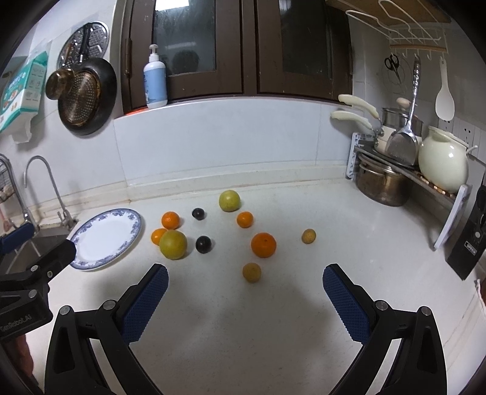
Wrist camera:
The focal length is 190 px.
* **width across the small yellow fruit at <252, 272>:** 1.0 inches
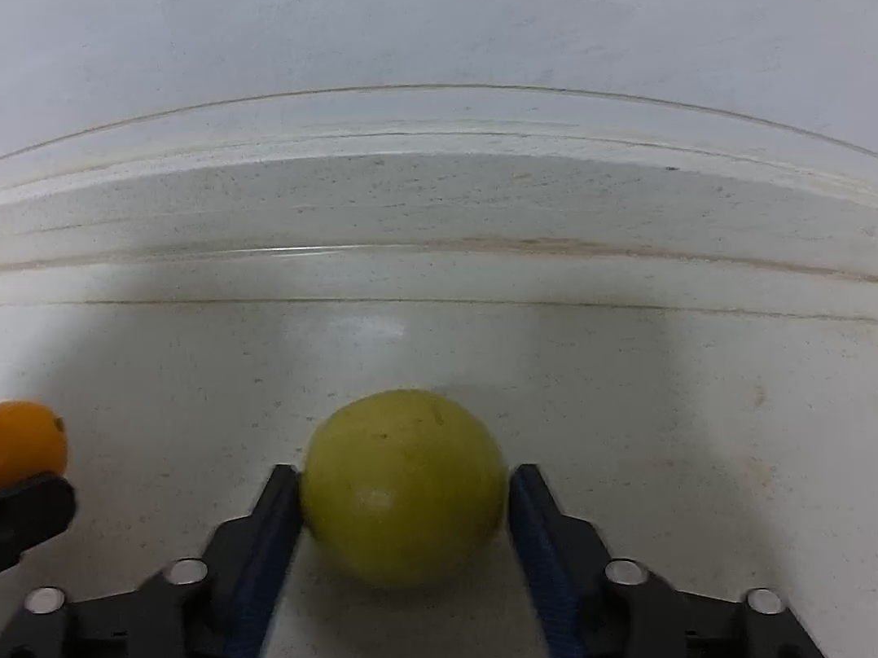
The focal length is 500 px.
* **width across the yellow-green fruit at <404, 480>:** 1.7 inches
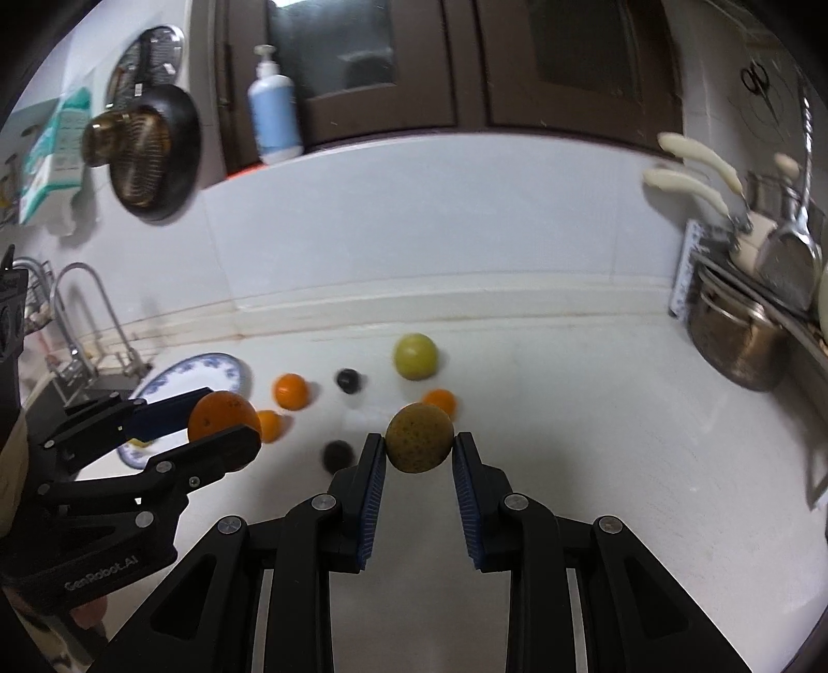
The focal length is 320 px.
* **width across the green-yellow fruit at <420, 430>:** 1.0 inches
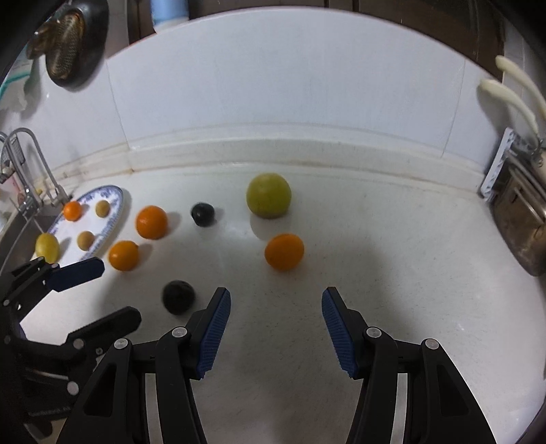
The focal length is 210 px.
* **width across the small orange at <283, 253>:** 1.3 inches
